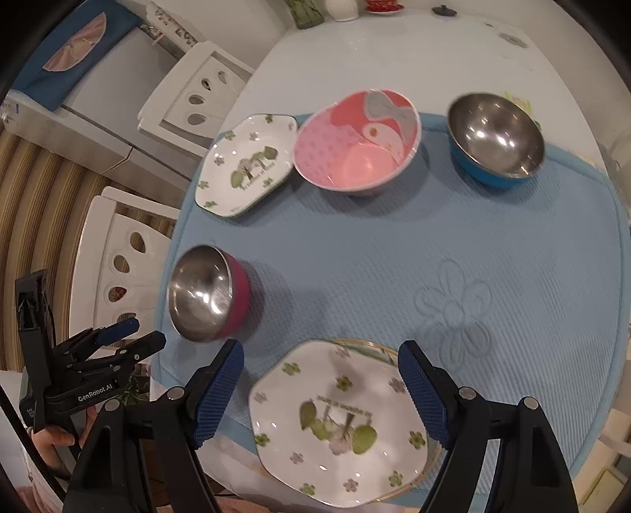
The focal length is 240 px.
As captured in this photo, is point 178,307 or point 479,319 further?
point 178,307

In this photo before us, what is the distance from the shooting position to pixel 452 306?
0.750 feet

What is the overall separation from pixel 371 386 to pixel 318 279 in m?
0.14

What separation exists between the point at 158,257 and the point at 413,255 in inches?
20.70

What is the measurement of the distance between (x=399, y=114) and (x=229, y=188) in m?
0.28

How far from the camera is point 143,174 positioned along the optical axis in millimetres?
831

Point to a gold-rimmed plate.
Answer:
(390, 355)

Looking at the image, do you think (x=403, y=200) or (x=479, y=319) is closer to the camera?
(x=479, y=319)

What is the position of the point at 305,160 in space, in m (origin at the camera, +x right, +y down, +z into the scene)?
(-0.014, -0.141, 0.268)

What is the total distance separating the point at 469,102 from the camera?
0.593 feet

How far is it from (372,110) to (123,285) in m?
0.58

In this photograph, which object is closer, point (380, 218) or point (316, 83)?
point (380, 218)

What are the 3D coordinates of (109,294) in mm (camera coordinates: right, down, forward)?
(-463, 36, 392)

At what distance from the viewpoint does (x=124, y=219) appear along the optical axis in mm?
399

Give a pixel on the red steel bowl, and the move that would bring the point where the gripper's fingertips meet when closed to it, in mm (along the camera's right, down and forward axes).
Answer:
[205,294], offset (-158, -13, 185)

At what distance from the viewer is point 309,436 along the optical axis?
0.24 m

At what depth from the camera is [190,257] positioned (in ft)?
0.96

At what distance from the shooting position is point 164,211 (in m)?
0.46

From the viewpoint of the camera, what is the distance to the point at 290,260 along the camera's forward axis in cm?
30.3
